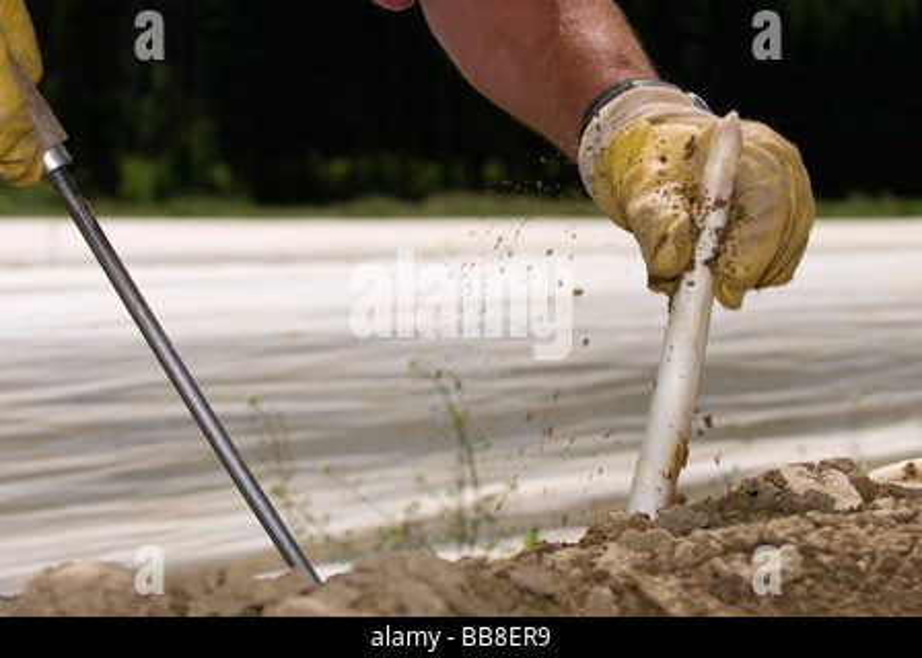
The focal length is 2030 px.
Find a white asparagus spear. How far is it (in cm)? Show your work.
Location: (686, 338)
Edge pixels: (649, 515), (731, 116)
Apparent size = √((731 - 649)² + (515 - 116)²) = 407 px
True size ≈ 20.0 cm
Distance from the camera = focal length · true size / apparent size = 2030 · 20.0 / 407 = 99.8 cm
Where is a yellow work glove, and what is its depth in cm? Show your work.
Location: (667, 190)
Edge pixels: (587, 118), (799, 258)
Apparent size = √((799 - 587)² + (258 - 118)²) = 254 px
True size ≈ 12.8 cm
Distance from the camera = focal length · true size / apparent size = 2030 · 12.8 / 254 = 102.3 cm
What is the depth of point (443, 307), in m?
1.515
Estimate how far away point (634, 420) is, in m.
1.487
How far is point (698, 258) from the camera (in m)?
1.002
